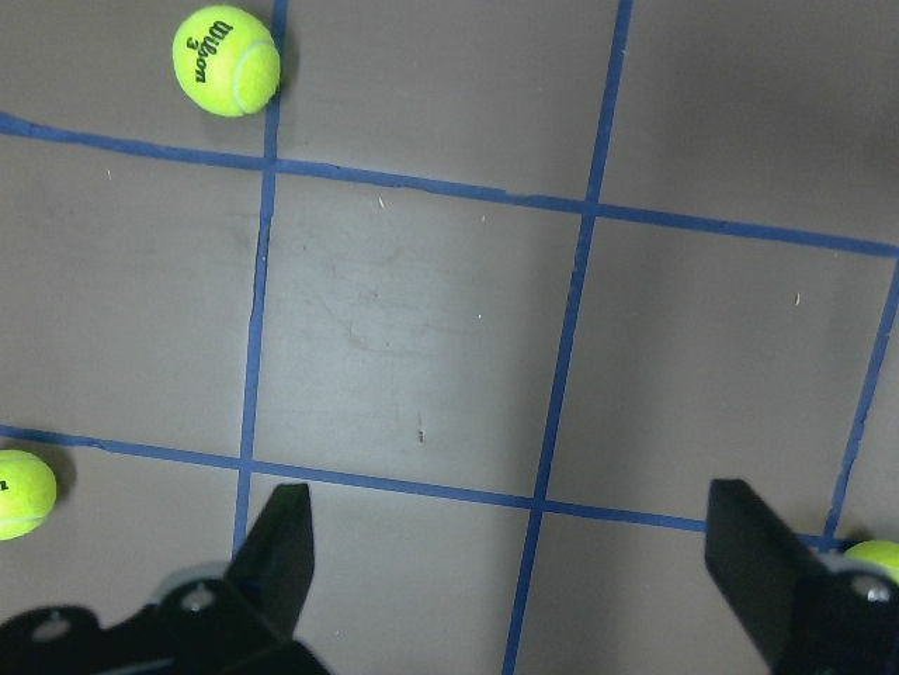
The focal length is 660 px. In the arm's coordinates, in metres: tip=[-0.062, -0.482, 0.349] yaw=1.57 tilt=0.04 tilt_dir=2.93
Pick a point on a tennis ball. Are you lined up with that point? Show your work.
Tennis ball: at (226, 59)
Where the gripper would land: (483, 311)
Error right in the picture ~ -0.156 m
Error up in the picture ~ 0.168 m
Picture right, in the arm's axes = (cos(yaw), sin(yaw)) = (cos(1.57), sin(1.57)) = (0.001, 1.000)
Picture up, in the arm's axes = (-sin(yaw), cos(yaw)) = (-1.000, 0.001)
Move = error right * picture right + error up * picture up = -0.156 * (0.001, 1.000) + 0.168 * (-1.000, 0.001) = (-0.168, -0.156) m
New position = tip + move = (-0.062, -0.482) + (-0.168, -0.156) = (-0.230, -0.638) m
Distance to move = sqrt((-0.168)**2 + (-0.156)**2) = 0.229 m
Lined up (within 0.02 m)? 0.229 >= 0.02, so no
